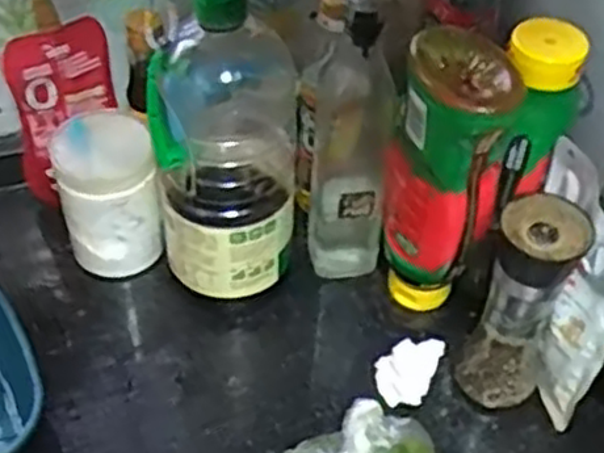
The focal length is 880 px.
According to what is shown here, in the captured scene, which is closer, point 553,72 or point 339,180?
point 553,72

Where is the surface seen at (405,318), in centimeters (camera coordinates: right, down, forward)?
(9.0, 8.0, 76.7)

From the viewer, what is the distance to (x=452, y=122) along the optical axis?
0.591 metres

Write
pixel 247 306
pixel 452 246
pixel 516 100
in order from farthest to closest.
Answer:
pixel 247 306, pixel 452 246, pixel 516 100

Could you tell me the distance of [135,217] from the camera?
72.4 cm

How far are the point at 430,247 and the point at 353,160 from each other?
0.110 m

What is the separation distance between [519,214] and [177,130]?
0.264m

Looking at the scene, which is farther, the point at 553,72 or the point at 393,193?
the point at 393,193

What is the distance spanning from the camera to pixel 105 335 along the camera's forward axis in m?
0.719

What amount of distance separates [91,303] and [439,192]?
0.324 m

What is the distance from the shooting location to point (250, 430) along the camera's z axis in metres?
0.666

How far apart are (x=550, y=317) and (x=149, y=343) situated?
34.3 cm

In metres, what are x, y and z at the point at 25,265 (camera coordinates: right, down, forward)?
(-0.263, 0.037, 0.829)

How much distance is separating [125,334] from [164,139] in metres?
0.167

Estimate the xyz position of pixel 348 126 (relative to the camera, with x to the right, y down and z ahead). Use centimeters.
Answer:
(3.8, -8.1, 70.7)

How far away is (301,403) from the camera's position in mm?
685

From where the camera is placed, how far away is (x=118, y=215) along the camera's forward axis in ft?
2.328

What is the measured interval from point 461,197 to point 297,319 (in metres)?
0.197

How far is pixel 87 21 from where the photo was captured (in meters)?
0.727

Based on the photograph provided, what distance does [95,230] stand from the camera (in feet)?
2.362

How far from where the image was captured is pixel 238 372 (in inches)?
27.88

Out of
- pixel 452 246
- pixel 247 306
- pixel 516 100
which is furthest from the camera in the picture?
pixel 247 306
